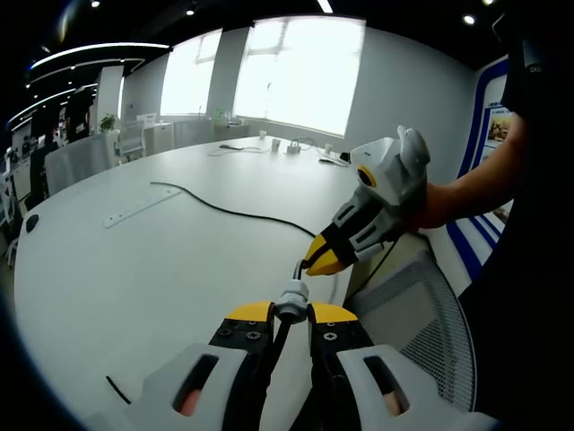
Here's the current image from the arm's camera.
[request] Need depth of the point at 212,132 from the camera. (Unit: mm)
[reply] 1911 millimeters
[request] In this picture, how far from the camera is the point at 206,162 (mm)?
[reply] 897 millimeters
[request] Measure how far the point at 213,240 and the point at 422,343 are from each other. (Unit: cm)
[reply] 44.0 centimeters
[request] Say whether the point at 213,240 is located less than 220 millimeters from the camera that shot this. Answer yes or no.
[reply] no
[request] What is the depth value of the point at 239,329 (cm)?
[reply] 7.6 centimeters
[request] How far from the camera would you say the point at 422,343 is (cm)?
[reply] 15.4 centimeters
